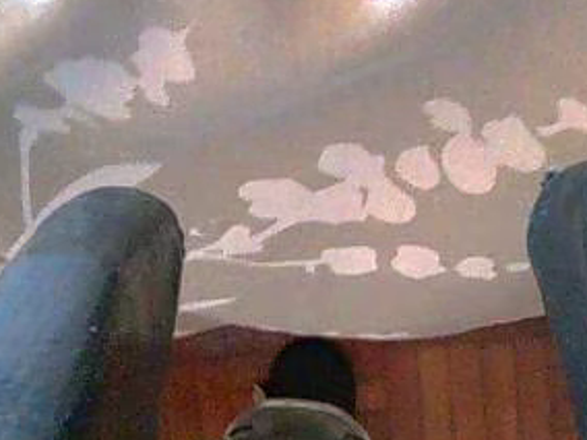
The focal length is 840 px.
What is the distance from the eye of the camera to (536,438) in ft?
2.530

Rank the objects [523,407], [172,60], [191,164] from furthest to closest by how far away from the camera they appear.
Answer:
[523,407]
[191,164]
[172,60]

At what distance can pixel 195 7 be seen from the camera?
14.1 cm

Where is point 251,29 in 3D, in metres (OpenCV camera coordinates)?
(-0.007, -0.032, 0.145)

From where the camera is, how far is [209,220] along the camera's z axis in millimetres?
209

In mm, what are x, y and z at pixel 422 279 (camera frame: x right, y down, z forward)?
(35, 17, 227)

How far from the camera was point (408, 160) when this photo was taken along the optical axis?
0.194 metres

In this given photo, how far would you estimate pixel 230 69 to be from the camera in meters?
0.154

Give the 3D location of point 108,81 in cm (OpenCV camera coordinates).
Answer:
(-3.4, -2.5, 15.7)

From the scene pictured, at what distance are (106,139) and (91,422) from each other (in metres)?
0.119

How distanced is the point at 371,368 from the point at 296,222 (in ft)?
1.988

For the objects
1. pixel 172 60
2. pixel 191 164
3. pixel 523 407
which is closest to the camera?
pixel 172 60

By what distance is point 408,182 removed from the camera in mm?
200

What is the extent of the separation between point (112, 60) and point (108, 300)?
0.091 meters

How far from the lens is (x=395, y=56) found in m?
0.154

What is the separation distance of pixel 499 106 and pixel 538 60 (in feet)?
0.050

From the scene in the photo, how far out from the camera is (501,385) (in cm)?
77.9

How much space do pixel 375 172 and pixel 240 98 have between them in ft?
0.155

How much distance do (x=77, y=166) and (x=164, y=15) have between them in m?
0.052

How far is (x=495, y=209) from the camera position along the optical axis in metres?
0.205

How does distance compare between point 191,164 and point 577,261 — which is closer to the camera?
point 577,261

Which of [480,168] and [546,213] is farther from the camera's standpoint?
[480,168]

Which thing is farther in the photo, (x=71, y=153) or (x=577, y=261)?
(x=71, y=153)
